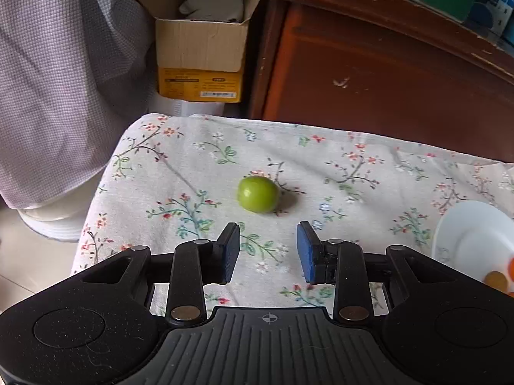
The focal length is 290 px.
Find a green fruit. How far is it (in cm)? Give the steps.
Position in the image: (258, 193)
Edges: (237, 194), (279, 194)
Size in the image = 279 − 237 = 42 px
Actual size ≈ 3.2 cm
Distance = focal length × actual size ÷ size in the image = 290 × 3.2 ÷ 42 = 22.1 cm
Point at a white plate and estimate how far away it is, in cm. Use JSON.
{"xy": [476, 239], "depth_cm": 24.0}
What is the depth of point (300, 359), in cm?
4.6
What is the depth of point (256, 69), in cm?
28.0
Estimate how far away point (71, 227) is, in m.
0.452
